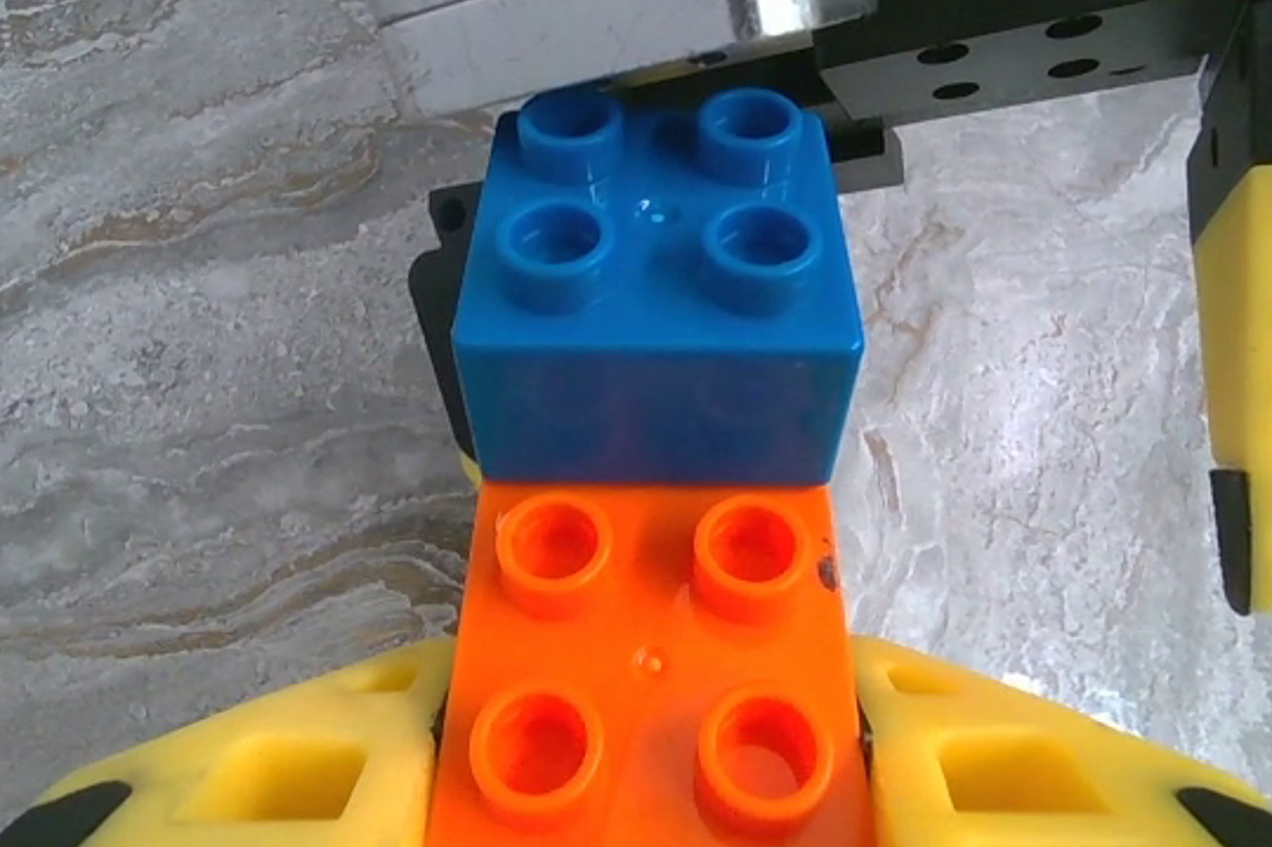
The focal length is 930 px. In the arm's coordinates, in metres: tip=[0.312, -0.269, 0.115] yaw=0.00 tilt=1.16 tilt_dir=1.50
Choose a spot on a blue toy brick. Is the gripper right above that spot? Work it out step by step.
Blue toy brick: at (657, 319)
Where the gripper would land: (647, 694)
Offset right in the picture: about -0.006 m
Offset up in the picture: about 0.014 m
Picture right, in the arm's axes = (cos(yaw), sin(yaw)) = (cos(0.00), sin(0.00)) = (1.000, 0.000)
Picture up, in the arm's axes = (-sin(yaw), cos(yaw)) = (0.000, 1.000)
Move = offset right * picture right + offset up * picture up = -0.006 * (1.000, 0.000) + 0.014 * (0.000, 1.000) = (-0.006, 0.014) m
Goal = tip + move = (0.312, -0.269) + (-0.006, 0.014) = (0.306, -0.255) m
Length of the move = sqrt((-0.006)^2 + 0.014^2) = 0.015 m
Lined up (within 0.02 m)? 0.015 < 0.02, so yes
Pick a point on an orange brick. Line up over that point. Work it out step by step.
Orange brick: at (652, 746)
Where the gripper would land: (647, 694)
Offset right in the picture: about -0.003 m
Offset up in the picture: about -0.012 m
Picture right, in the arm's axes = (cos(yaw), sin(yaw)) = (cos(0.00), sin(0.00)) = (1.000, 0.000)
Picture up, in the arm's axes = (-sin(yaw), cos(yaw)) = (0.000, 1.000)
Move = offset right * picture right + offset up * picture up = -0.003 * (1.000, 0.000) + (-0.012) * (0.000, 1.000) = (-0.003, -0.012) m
Goal = tip + move = (0.312, -0.269) + (-0.003, -0.012) = (0.309, -0.281) m
Length of the move = sqrt((-0.003)^2 + (-0.012)^2) = 0.012 m
Lined up before the move (within 0.02 m)? 0.012 < 0.02, so yes
